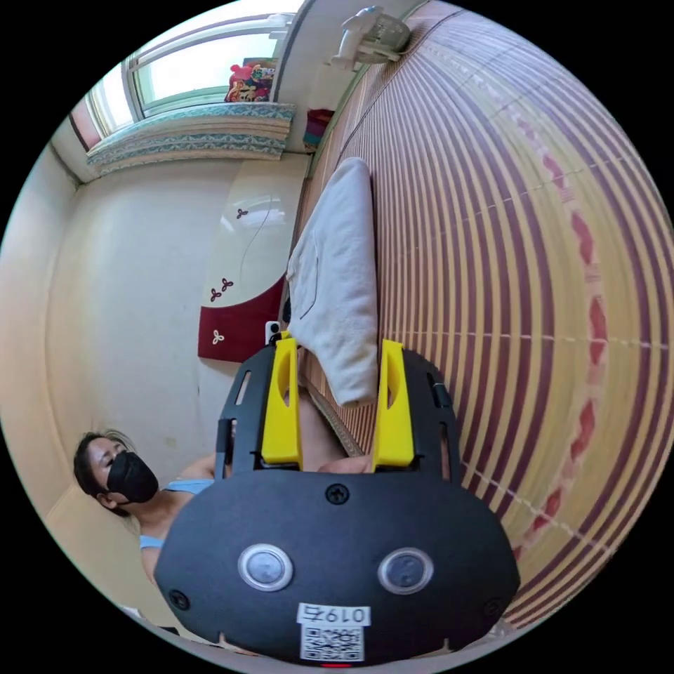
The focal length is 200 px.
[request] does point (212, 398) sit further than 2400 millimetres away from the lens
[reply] Nope
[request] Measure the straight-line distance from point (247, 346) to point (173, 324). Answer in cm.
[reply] Approximately 84.3 centimetres.
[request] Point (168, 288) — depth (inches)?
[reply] It's 57.7 inches away.
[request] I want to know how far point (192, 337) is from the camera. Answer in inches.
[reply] It's 62.2 inches away.
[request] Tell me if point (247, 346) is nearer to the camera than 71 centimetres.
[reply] Nope
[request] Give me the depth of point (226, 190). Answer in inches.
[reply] The camera is 58.5 inches from point (226, 190).
